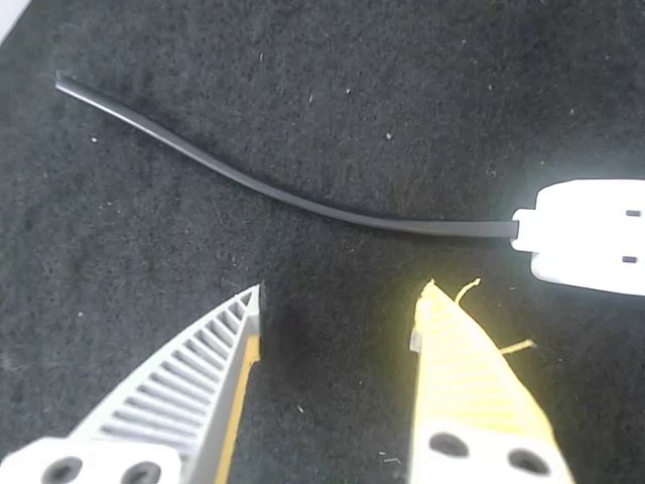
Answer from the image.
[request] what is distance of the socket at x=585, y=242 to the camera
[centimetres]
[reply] roughly 11.8 cm
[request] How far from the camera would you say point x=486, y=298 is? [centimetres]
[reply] roughly 13.4 cm
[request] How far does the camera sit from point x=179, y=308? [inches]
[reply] roughly 5.2 in
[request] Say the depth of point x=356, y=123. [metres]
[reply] roughly 0.134 m
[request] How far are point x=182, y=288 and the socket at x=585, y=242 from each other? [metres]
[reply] roughly 0.108 m
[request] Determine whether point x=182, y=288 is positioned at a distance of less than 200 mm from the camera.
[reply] yes
